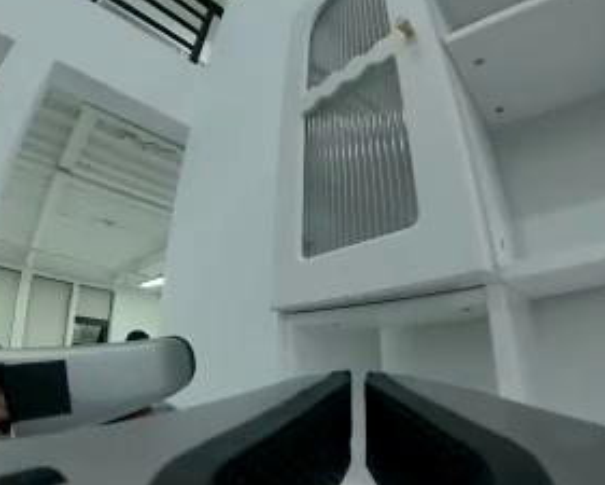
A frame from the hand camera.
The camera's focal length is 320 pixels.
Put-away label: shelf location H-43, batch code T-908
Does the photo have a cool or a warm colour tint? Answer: Cool tint
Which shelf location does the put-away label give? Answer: H-43
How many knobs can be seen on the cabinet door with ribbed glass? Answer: One knob
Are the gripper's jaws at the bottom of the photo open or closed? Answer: The gripper is closed, or very nearly so, with only a thin gap between its tips.
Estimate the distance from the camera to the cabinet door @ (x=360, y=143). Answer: ~409 millimeters
